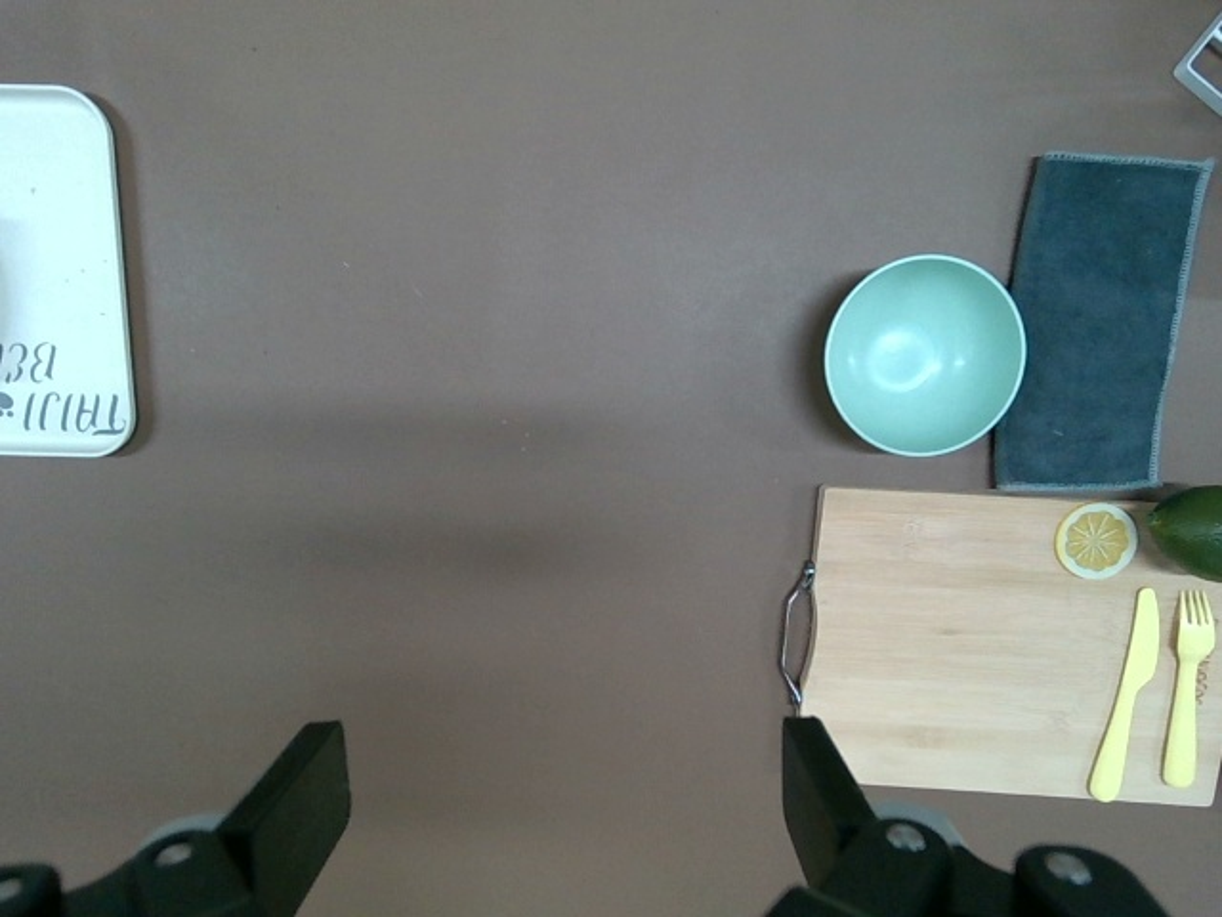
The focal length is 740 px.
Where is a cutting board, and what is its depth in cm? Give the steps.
Position in the image: (965, 667)
Edges: (1007, 791), (1026, 498)
Apparent size = √((1026 − 1007)² + (791 − 498)²) = 294 px
Physical size ≈ 23.4 cm
Distance from the camera = focal length × physical size / apparent size = 740 × 23.4 / 294 = 58.9 cm
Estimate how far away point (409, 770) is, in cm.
60.0
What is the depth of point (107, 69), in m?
0.53
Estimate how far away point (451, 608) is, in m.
0.58
